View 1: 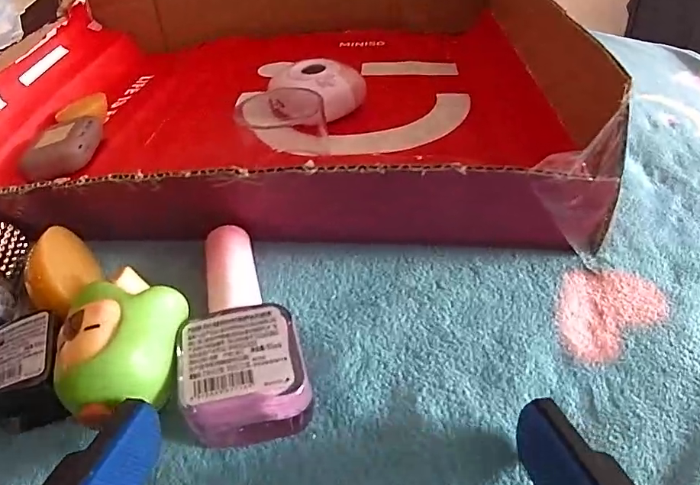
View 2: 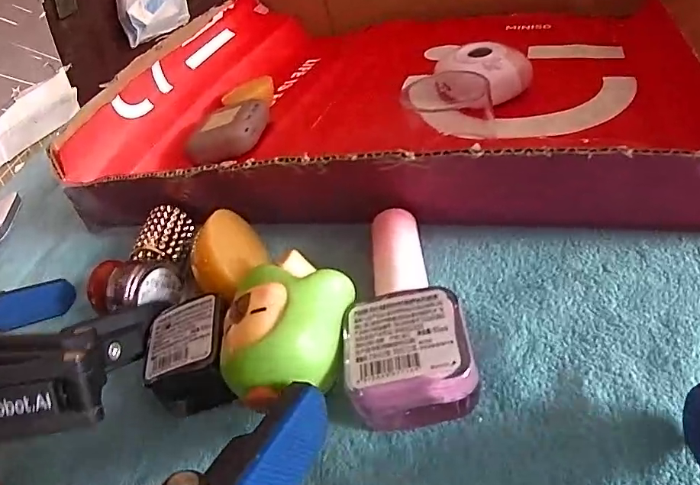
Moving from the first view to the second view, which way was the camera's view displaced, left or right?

left

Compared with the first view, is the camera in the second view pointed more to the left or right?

left

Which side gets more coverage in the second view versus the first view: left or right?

left

